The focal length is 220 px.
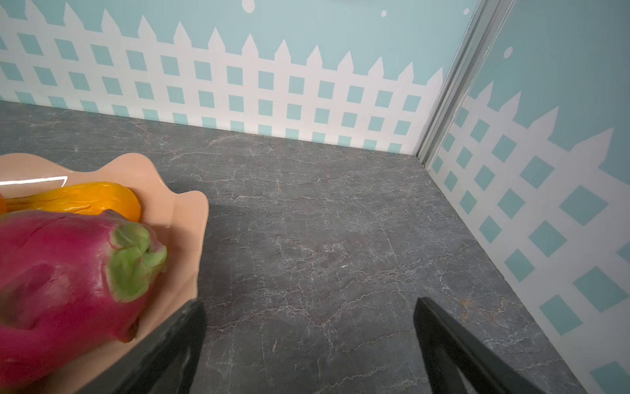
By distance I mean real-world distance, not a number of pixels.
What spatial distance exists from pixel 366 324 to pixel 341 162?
0.894 ft

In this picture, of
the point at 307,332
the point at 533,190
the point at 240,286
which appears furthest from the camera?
the point at 533,190

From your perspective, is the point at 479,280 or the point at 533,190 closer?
the point at 479,280

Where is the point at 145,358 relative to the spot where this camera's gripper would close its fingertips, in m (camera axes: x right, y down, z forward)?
(-0.046, -0.004, -0.031)

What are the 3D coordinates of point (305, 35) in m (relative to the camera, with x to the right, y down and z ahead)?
(-0.008, -0.258, 0.401)

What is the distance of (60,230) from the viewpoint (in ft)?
0.41

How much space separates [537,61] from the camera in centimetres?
29.8

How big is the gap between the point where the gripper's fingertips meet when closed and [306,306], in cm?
12.4

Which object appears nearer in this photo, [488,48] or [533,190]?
[533,190]

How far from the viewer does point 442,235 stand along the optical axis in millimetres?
307

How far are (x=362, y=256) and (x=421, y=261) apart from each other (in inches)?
2.94

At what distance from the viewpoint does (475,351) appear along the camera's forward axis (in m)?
0.06

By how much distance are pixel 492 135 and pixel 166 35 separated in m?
0.59

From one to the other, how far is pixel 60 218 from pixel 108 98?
0.46m

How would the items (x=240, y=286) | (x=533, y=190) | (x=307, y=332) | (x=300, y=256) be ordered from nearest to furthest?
1. (x=307, y=332)
2. (x=240, y=286)
3. (x=300, y=256)
4. (x=533, y=190)

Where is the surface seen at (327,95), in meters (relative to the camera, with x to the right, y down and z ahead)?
(0.038, -0.181, 0.458)

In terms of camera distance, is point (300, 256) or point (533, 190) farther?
point (533, 190)

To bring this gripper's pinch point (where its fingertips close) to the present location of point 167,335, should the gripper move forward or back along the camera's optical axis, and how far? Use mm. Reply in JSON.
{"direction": "back", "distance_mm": 22}

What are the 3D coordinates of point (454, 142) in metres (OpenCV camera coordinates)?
(0.291, -0.086, 0.442)

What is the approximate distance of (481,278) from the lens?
261 mm

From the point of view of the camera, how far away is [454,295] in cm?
23.8

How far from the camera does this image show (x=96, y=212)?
0.18m

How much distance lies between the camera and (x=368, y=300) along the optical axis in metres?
0.22

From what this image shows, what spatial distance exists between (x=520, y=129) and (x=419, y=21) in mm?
237

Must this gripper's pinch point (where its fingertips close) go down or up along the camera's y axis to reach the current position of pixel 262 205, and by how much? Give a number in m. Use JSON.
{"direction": "up", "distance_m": 0.029}

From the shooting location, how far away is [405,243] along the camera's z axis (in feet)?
0.94

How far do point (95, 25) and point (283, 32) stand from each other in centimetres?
33.0
